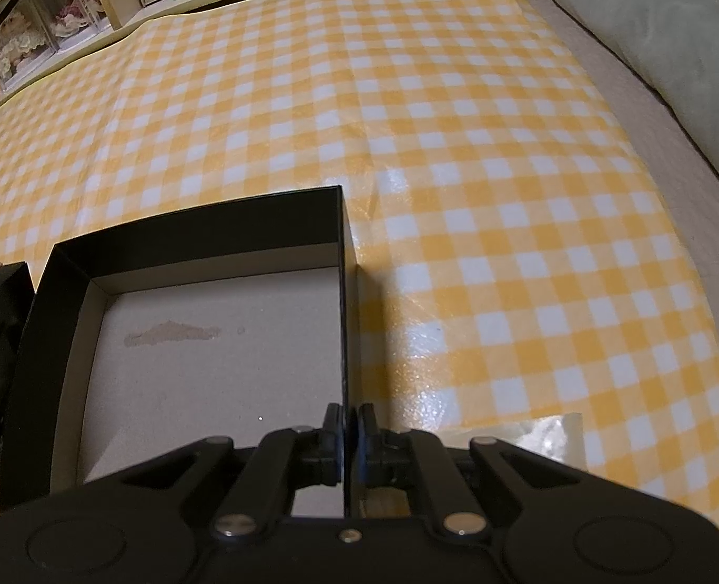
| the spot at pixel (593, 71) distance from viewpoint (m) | 0.324 |
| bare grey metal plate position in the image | Can't see any bare grey metal plate |
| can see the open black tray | Yes |
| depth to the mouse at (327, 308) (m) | Not in view |
